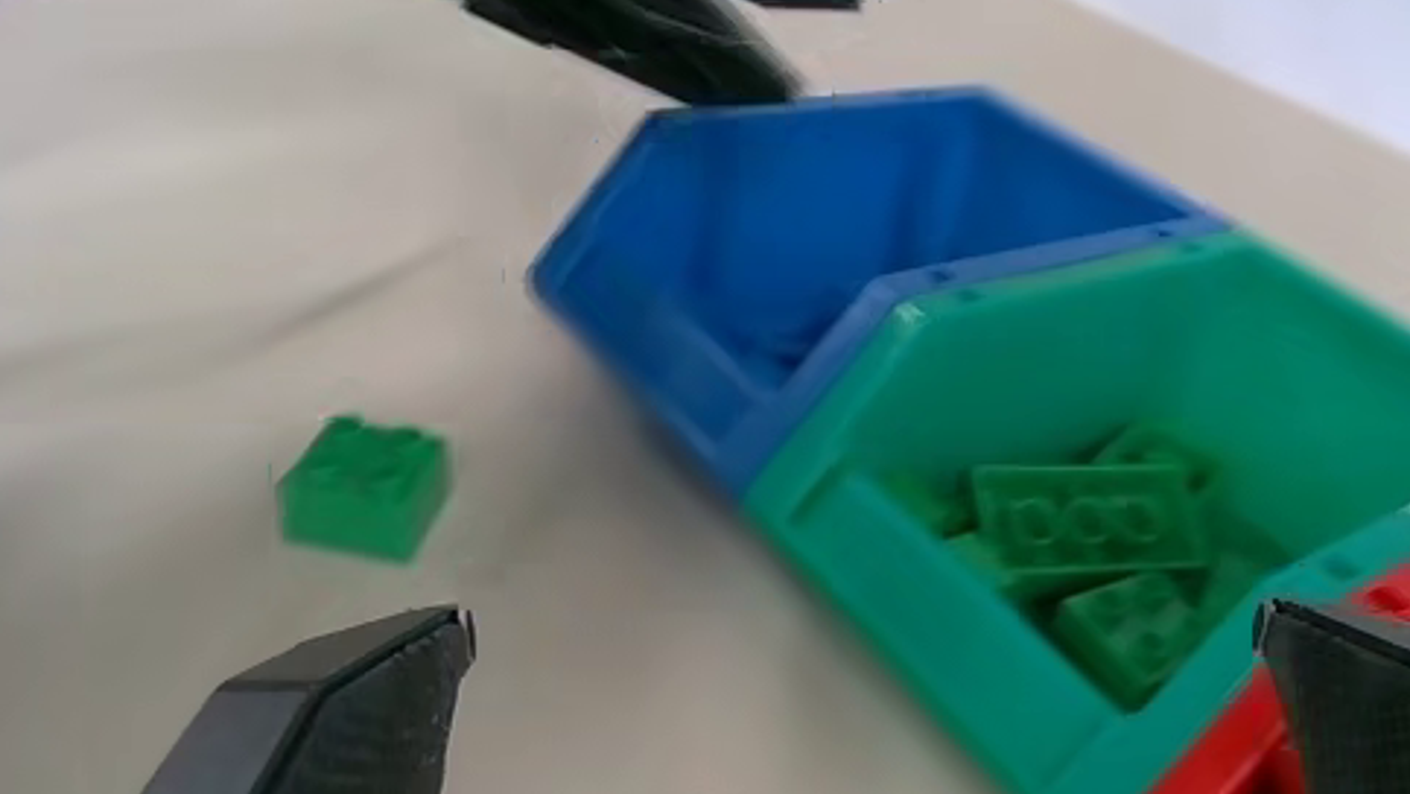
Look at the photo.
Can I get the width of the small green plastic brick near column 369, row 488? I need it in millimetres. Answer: 37 mm
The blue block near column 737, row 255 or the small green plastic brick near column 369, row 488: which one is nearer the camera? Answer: the small green plastic brick
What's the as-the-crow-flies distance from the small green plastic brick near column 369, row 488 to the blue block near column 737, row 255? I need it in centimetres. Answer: 14.7 cm
